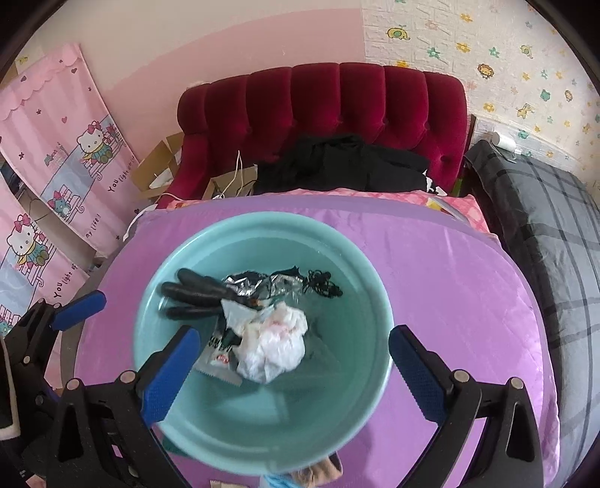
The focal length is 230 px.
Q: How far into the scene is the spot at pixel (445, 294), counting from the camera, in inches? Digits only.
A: 10.3
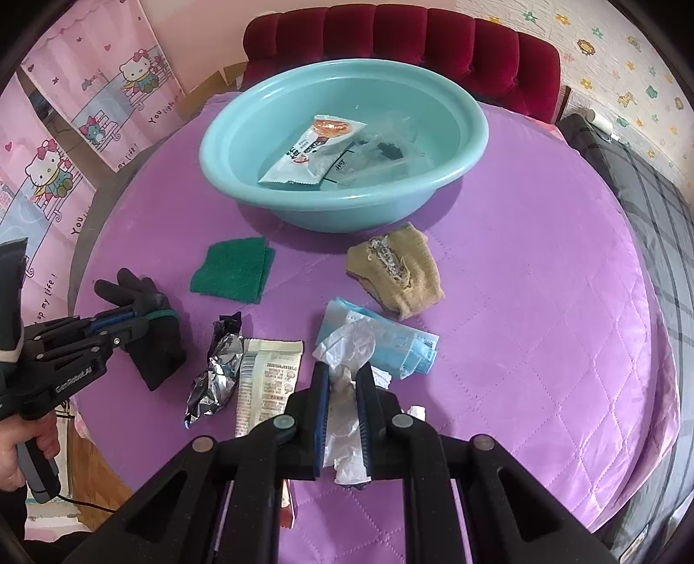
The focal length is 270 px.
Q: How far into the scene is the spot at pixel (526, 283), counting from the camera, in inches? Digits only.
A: 8.1
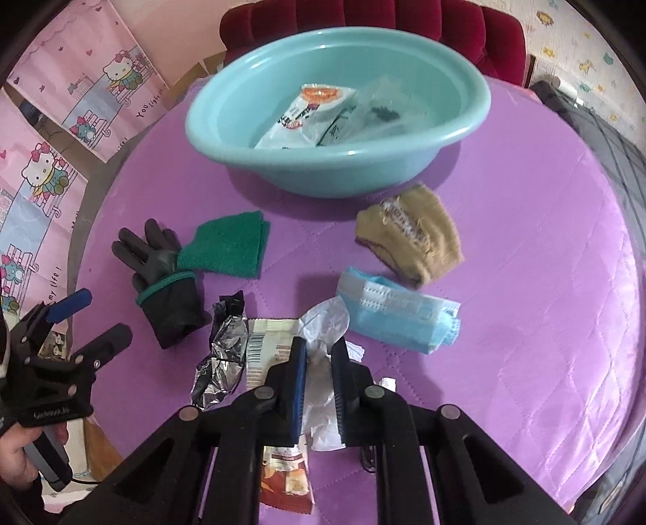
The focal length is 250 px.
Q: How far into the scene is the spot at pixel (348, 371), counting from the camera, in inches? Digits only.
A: 3.7
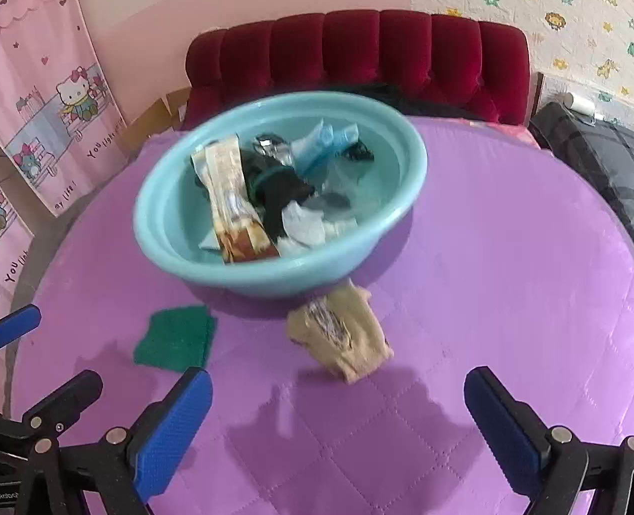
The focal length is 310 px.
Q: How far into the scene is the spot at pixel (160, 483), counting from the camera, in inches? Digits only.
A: 2.4
